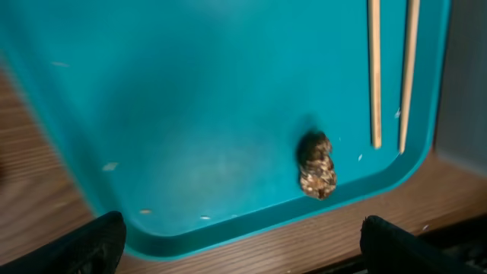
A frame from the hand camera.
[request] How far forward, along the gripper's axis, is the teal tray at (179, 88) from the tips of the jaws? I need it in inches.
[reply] 4.3 in along the approach axis.
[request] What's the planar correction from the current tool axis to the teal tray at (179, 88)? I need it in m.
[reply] Go 0.047 m to the left and 0.024 m up.
